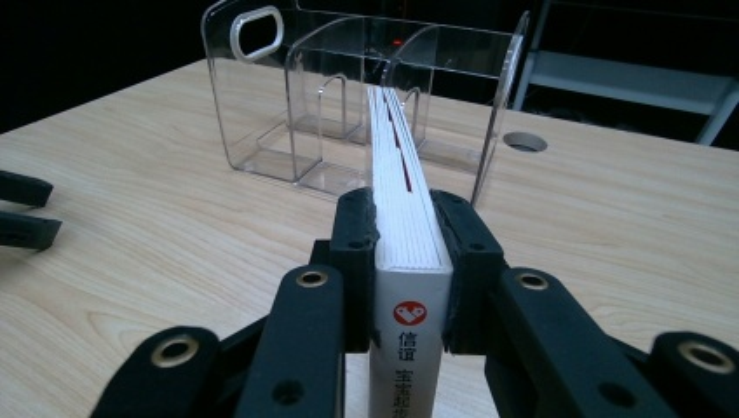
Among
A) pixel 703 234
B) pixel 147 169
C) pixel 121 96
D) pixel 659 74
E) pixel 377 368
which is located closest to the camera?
pixel 377 368

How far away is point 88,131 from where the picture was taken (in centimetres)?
44.5

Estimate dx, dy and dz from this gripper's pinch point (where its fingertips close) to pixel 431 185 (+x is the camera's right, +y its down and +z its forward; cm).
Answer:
(5.1, -2.9, 25.3)

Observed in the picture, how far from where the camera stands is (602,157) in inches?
16.16

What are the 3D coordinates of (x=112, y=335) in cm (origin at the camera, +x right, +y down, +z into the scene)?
(-16.0, 7.9, 23.4)

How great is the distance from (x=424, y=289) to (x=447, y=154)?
0.348m

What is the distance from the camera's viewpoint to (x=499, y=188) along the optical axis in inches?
14.22

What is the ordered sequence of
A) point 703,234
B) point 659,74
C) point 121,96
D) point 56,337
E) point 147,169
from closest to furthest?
1. point 56,337
2. point 703,234
3. point 147,169
4. point 121,96
5. point 659,74

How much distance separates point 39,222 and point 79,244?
0.104 ft

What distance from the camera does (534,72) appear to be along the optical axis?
1.626 metres

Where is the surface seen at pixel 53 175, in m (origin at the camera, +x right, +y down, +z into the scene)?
(-0.313, -0.033, 0.373)

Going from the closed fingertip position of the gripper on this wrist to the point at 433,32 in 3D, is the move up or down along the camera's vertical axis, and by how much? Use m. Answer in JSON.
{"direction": "up", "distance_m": 0.168}

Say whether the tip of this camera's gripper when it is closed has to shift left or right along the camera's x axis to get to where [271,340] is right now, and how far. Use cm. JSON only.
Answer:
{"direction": "left", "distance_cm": 2.3}

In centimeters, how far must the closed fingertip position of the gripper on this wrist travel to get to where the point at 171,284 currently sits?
21.9

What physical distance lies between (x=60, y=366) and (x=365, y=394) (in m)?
0.177

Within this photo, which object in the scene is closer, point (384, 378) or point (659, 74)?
point (384, 378)

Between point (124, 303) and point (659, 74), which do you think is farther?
point (659, 74)

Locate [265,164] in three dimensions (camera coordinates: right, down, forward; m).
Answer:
(-0.105, -0.045, 0.386)

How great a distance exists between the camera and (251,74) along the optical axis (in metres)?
0.370

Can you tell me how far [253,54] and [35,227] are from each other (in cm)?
22.7

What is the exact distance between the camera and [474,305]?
7.9 centimetres

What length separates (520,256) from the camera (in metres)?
0.290

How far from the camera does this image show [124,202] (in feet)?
1.113

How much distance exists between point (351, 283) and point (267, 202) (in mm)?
278

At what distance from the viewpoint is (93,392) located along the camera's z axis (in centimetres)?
20.6

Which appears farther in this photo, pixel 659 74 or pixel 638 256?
pixel 659 74

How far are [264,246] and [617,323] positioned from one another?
0.253 meters
